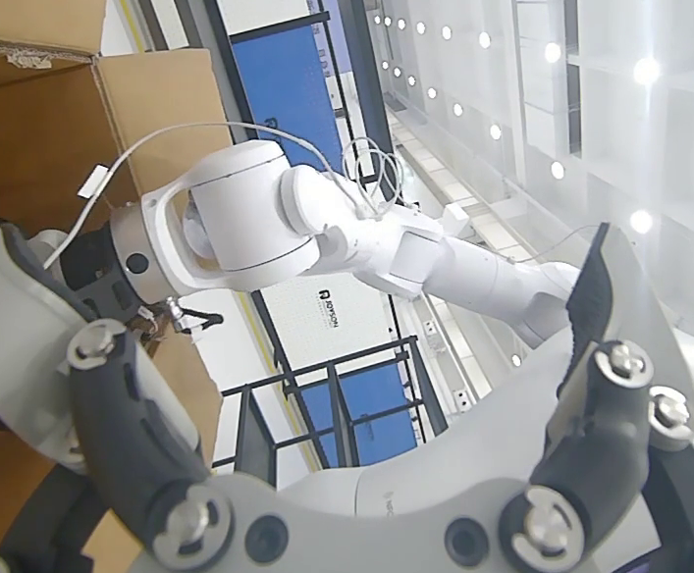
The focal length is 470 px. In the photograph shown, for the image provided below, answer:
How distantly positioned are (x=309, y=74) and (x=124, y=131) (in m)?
2.73

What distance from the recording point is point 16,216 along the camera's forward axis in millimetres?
413

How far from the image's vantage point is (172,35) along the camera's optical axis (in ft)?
8.83

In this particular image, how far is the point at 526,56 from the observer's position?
630.7cm

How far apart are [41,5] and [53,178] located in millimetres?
169

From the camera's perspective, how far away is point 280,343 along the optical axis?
3.93m

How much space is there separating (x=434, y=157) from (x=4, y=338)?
8.67m

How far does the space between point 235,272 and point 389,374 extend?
3.06 m

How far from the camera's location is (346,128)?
124.14 inches

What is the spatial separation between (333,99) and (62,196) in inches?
113.70

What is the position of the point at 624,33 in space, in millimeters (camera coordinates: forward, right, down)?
(4814, 3217, -2877)

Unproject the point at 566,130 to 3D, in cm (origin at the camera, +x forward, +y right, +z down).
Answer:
(622.9, 311.8, -218.2)

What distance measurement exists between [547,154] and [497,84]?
1.43m

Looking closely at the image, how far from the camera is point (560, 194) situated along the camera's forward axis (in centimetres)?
662.8

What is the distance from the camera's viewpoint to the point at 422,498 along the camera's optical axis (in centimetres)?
52.9

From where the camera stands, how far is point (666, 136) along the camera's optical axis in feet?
15.67

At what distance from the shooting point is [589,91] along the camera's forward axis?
18.069ft

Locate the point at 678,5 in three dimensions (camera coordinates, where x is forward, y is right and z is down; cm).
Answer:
(410.8, 337.9, -280.7)
